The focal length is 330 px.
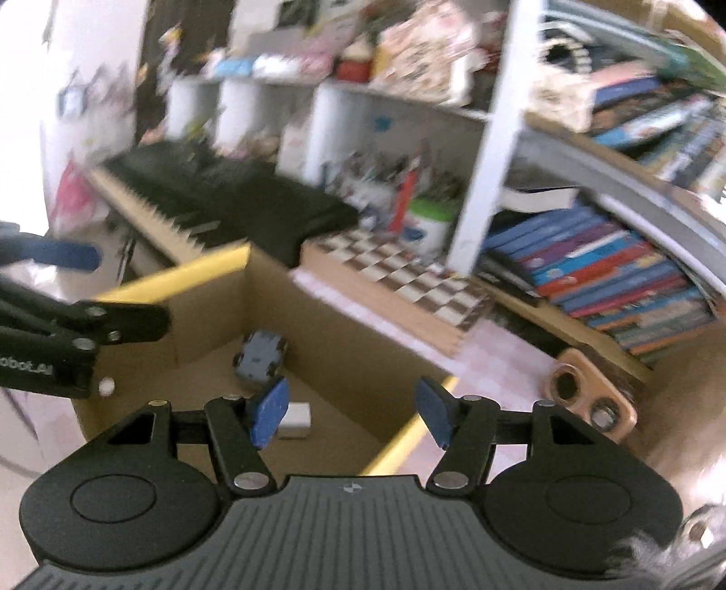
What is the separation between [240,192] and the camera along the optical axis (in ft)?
2.146

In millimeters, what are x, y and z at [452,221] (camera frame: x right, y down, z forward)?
(203, -158, 636)

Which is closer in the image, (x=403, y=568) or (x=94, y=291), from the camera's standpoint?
(x=403, y=568)

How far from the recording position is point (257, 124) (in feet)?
3.186

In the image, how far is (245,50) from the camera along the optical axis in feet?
3.012

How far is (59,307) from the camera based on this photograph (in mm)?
86

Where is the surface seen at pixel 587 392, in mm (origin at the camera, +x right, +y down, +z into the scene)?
(282, 107, 319)

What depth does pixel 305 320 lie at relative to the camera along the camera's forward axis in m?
0.305

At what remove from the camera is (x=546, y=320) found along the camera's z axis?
484 mm

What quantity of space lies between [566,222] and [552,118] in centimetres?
17.8

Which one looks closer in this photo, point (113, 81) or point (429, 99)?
point (429, 99)

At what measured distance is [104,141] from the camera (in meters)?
1.650

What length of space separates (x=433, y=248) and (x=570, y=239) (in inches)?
10.23

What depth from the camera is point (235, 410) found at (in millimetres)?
90

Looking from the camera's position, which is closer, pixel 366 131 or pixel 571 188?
pixel 571 188

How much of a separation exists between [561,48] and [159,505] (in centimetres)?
60.7

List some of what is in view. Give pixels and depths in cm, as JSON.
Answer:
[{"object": "car", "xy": [261, 358], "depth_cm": 30.8}, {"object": "box", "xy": [344, 358], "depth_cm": 28.9}, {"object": "adapter", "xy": [295, 419], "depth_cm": 27.9}]

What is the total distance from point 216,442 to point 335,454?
240mm
